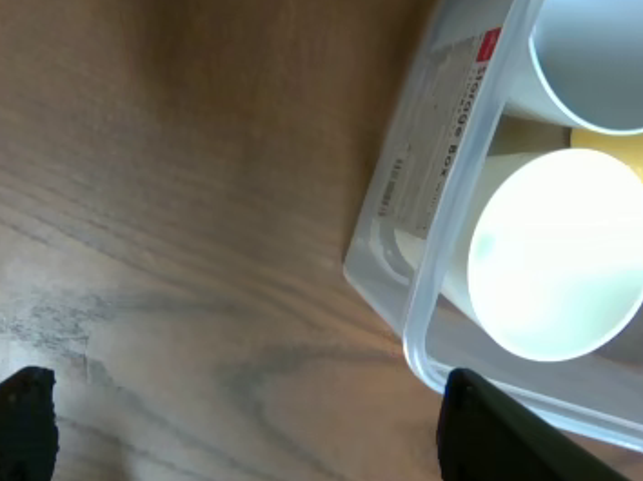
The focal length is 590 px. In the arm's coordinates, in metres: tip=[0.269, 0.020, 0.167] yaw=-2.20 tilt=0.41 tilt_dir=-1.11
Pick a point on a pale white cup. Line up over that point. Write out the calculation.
Pale white cup: pixel (554, 255)
Going straight down, the gripper lands at: (159, 229)
Gap right in the image ~ 0.137 m
Gap up in the image ~ 0.001 m
Image right, in the arm's axes = (cos(yaw), sin(yaw)) = (cos(-2.20), sin(-2.20)) = (-0.589, -0.808)
Image up, in the arm's axes = (-sin(yaw), cos(yaw)) = (0.808, -0.589)
Move = gap right * image right + gap up * image up = 0.137 * (-0.589, -0.808) + 0.001 * (0.808, -0.589) = (-0.080, -0.111) m
New position = tip + move = (0.269, 0.020) + (-0.080, -0.111) = (0.189, -0.091) m
Length of the move = sqrt((-0.080)**2 + (-0.111)**2) = 0.137 m
Lined up to begin with (within 0.02 m)? 0.137 >= 0.02, so no
